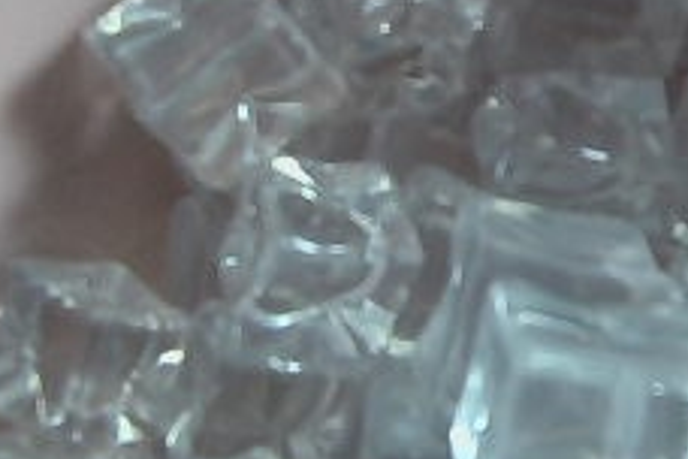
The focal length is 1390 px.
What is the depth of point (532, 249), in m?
0.154
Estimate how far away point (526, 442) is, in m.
0.143
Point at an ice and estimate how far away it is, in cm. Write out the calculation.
Position in the image: (212, 61)
Edge pixels: (143, 122), (285, 9)
Apparent size = √((285 − 143)² + (122 − 9)²) = 181 px
Physical size ≈ 2.1 cm
Distance from the camera = focal length × physical size ÷ apparent size = 1390 × 2.1 ÷ 181 = 16.1 cm
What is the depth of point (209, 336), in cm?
16.3
